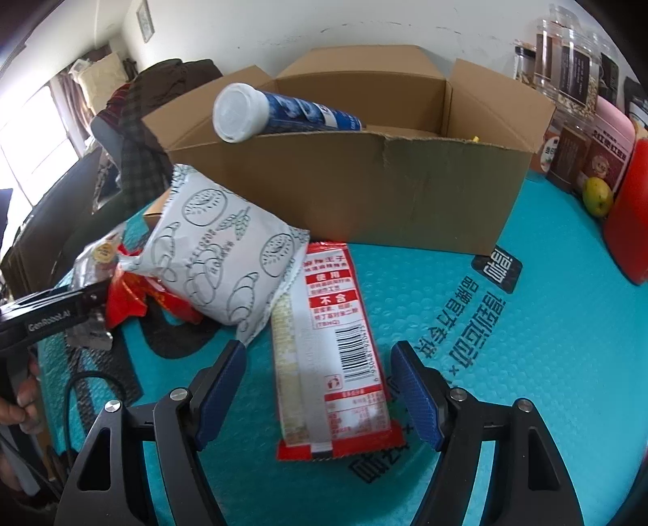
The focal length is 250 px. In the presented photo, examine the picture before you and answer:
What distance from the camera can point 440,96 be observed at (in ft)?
0.759

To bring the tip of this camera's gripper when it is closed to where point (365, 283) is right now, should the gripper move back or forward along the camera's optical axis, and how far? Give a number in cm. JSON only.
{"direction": "forward", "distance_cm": 2.3}

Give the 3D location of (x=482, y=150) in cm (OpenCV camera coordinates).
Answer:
(7.9, -6.1, 9.1)

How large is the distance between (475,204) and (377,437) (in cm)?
13.3

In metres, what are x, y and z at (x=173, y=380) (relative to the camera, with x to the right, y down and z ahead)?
(-0.091, 0.065, 0.126)

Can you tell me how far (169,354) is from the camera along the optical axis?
137 mm

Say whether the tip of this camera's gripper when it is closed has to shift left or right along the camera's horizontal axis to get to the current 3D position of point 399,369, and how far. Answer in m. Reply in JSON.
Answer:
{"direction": "right", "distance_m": 0.034}

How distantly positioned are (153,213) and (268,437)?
7.23 inches

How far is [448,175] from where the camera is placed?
0.356 ft

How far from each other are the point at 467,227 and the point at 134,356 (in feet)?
0.803

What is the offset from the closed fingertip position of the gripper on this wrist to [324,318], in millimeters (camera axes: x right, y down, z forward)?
(1, -14, 2)

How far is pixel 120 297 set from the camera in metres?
0.141

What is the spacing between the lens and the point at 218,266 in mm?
112

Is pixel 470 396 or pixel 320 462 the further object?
pixel 320 462

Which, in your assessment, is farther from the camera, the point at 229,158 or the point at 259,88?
the point at 259,88

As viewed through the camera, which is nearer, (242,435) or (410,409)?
(410,409)

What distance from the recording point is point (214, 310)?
11.8 centimetres

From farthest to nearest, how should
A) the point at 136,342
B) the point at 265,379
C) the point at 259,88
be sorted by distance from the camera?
the point at 259,88
the point at 136,342
the point at 265,379

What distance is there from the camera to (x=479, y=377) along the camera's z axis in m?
0.107

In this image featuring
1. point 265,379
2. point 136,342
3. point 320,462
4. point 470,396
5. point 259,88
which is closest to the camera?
point 470,396

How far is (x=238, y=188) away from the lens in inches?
5.71

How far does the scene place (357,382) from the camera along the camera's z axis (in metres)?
0.109

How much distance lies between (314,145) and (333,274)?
0.075 m

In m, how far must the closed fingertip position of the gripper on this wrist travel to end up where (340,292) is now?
0.031

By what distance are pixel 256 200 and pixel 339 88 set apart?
0.765ft

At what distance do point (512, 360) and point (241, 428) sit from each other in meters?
0.157

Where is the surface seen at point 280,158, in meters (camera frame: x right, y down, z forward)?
(-0.021, -0.062, 0.120)
